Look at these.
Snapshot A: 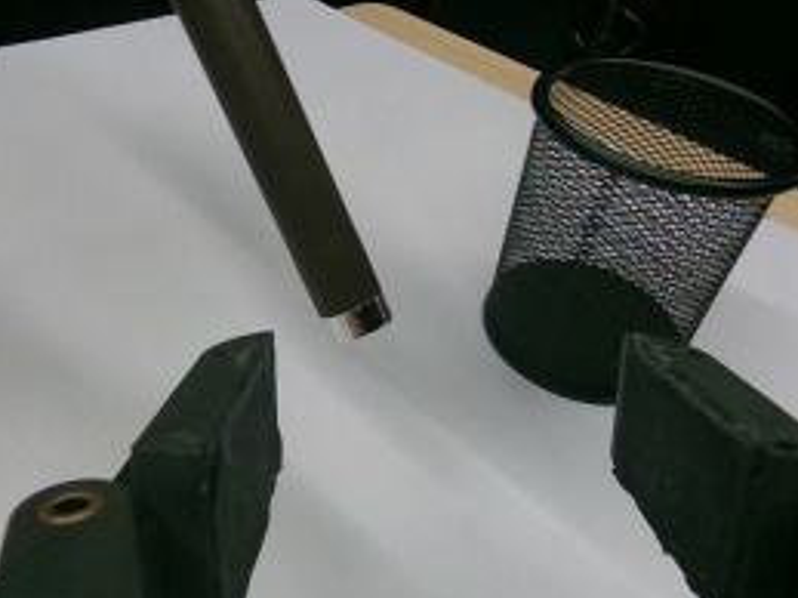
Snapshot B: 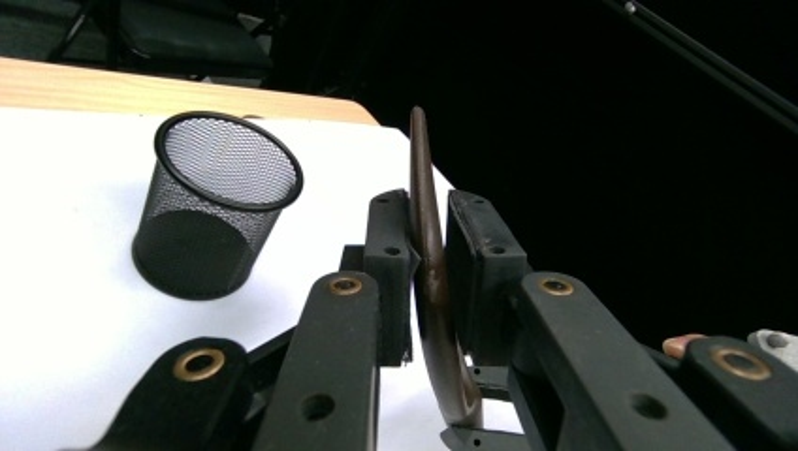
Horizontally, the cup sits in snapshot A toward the right.
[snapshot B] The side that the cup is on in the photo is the left.
